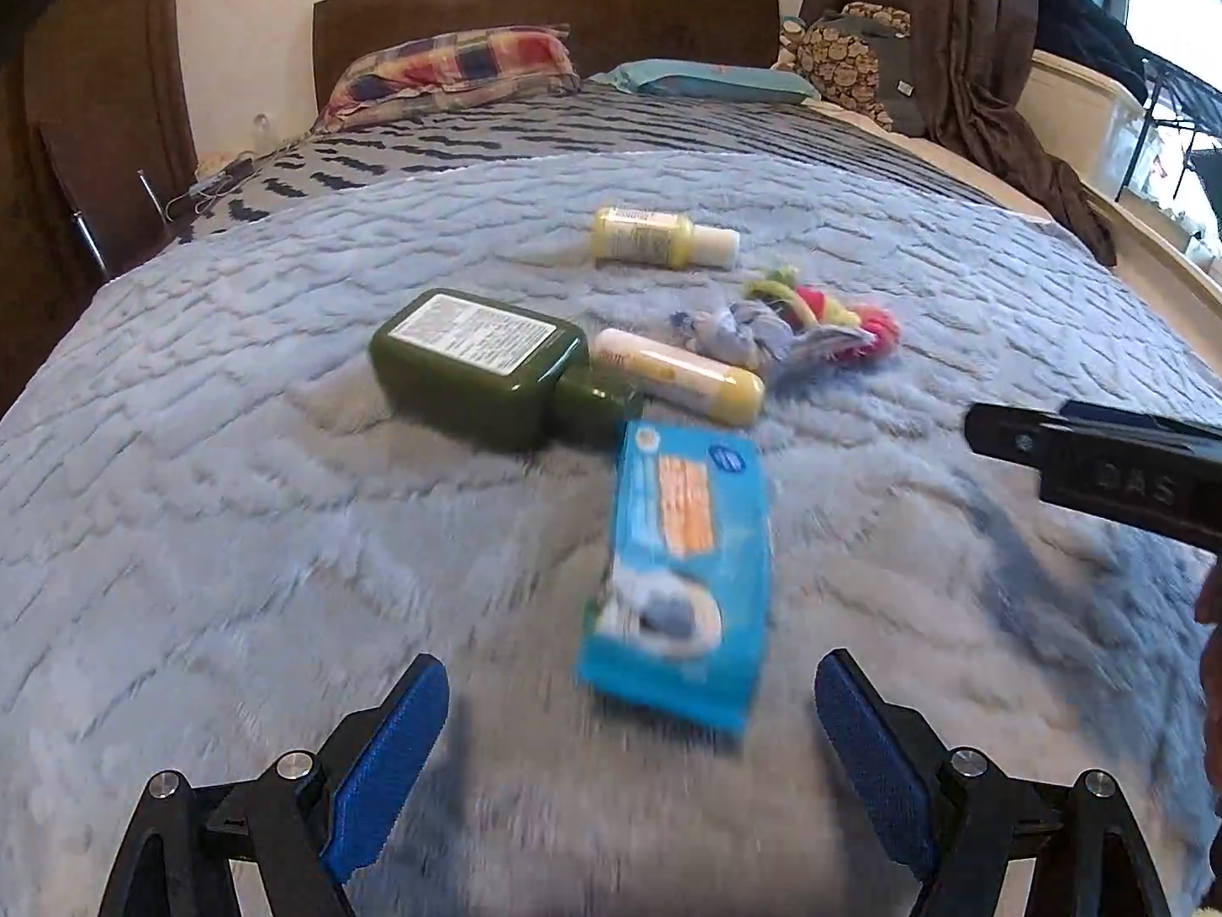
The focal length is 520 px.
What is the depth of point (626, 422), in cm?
16.1
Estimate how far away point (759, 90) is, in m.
1.00
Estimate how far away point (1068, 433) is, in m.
0.09
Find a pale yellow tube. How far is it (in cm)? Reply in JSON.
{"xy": [678, 373], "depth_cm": 18.3}
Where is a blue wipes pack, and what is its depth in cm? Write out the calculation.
Pixel: (678, 567)
Edges: (611, 560), (770, 591)
Span in pixels = √((770 - 611)² + (591 - 560)²) = 162 px
Physical span ≈ 4.1 cm
Depth = focal length · physical span / span in pixels = 520 · 4.1 / 162 = 13.2 cm
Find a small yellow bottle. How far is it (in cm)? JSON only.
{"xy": [665, 239], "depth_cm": 25.3}
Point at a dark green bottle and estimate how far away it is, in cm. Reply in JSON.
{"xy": [484, 365], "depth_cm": 16.4}
